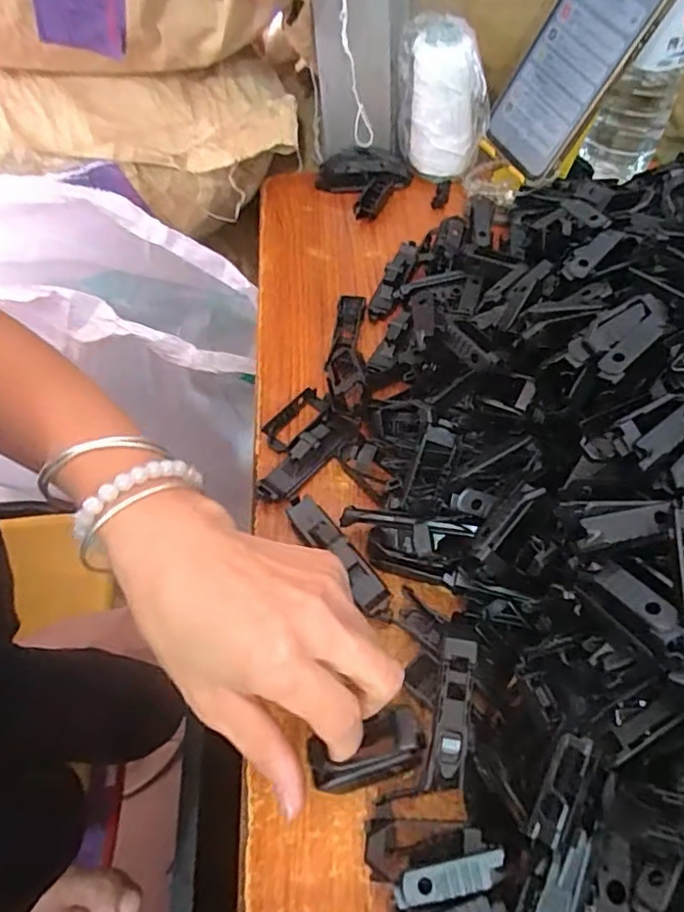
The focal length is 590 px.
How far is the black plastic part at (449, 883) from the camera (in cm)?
22.5
